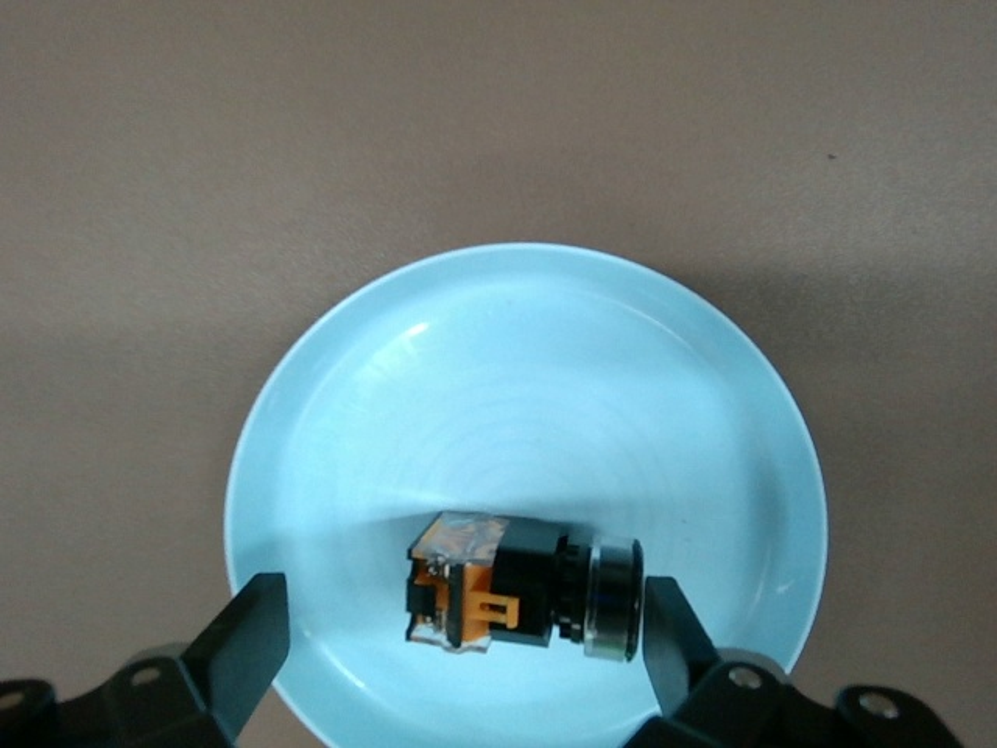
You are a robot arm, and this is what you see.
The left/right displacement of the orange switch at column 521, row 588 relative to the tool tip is 0.6 inches right.
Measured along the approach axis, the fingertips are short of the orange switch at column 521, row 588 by 0.2 inches.
